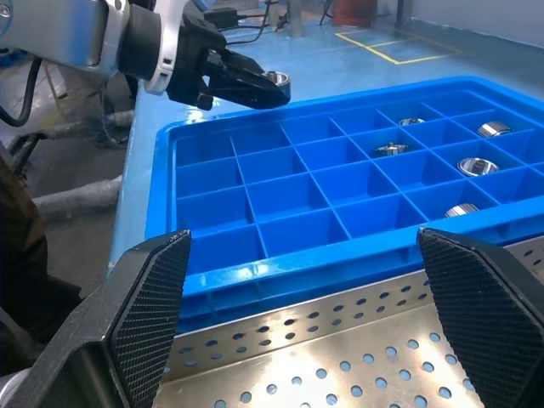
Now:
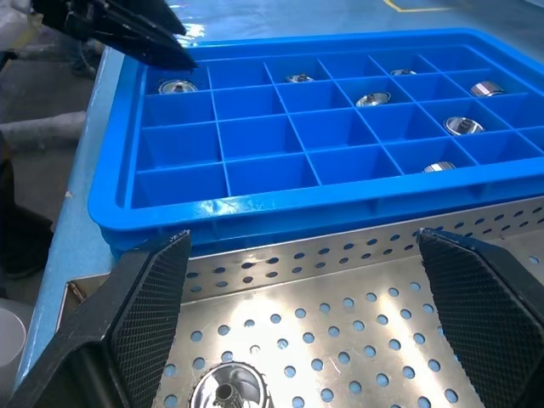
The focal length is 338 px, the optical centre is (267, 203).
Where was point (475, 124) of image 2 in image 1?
[489, 163]
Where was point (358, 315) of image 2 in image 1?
[403, 365]
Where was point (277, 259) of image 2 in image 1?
[317, 313]
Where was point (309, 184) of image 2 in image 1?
[340, 238]
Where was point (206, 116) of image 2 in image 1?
[234, 181]
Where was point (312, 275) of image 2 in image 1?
[352, 327]
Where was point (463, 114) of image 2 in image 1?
[475, 155]
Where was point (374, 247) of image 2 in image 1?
[410, 294]
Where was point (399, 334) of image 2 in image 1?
[448, 382]
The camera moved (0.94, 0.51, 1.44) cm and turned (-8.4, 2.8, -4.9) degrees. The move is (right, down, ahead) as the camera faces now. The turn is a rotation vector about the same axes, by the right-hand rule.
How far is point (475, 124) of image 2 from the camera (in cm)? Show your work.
Same point in image 1: (489, 163)
Lens distortion: small
Corrected for the turn = (489, 163) rotated by (8.4, -2.8, 4.9) degrees = (476, 132)
Disparity in y = 132 - 124 = 8 px, too small to triangulate
Estimated depth: about 27.2 cm
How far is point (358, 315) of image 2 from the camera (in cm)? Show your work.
Same point in image 1: (403, 365)
Lens distortion: small
Corrected for the turn = (403, 365) rotated by (8.4, -2.8, 4.9) degrees = (366, 315)
Disparity in x = 366 - 358 = 8 px, too small to triangulate
Estimated depth: about 19.8 cm
